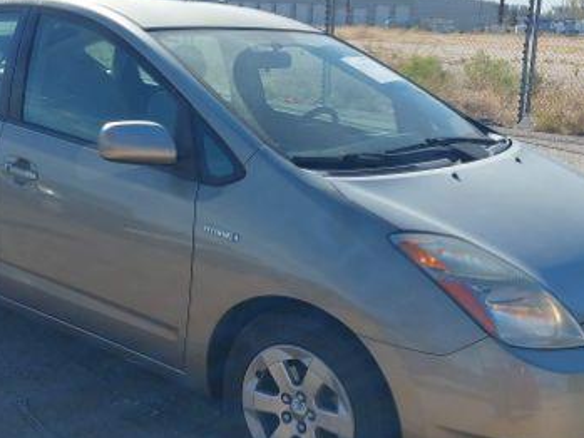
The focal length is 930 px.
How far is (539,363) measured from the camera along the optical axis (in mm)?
2742

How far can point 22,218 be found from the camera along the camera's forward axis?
3.86 meters

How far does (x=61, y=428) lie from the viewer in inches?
142

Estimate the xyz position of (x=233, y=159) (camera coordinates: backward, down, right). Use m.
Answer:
(-3.29, -0.21, -0.21)

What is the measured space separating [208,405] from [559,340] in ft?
5.20

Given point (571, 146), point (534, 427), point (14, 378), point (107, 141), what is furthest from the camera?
point (571, 146)

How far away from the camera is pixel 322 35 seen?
4.64 m

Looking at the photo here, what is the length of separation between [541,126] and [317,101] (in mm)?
8015

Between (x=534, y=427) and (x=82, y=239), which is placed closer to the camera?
(x=534, y=427)

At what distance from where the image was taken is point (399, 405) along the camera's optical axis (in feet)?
9.41

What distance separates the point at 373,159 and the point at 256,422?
1.04m

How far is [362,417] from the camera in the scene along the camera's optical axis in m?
2.92

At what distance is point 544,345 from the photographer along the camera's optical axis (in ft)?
9.15

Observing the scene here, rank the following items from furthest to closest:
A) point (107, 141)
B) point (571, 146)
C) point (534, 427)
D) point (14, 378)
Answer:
point (571, 146) → point (14, 378) → point (107, 141) → point (534, 427)

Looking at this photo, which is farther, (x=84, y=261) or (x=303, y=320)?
(x=84, y=261)

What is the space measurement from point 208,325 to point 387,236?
760mm

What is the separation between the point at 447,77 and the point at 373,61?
32.9 feet

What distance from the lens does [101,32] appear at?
3.83m

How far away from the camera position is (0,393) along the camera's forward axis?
3883 mm

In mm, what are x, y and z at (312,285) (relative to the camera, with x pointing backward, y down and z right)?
(-2968, 210, 63)

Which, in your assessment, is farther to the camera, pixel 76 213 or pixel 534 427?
pixel 76 213

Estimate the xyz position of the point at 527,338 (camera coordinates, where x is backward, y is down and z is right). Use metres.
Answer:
(-2.79, 0.35, 0.70)

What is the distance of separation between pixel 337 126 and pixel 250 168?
655 mm
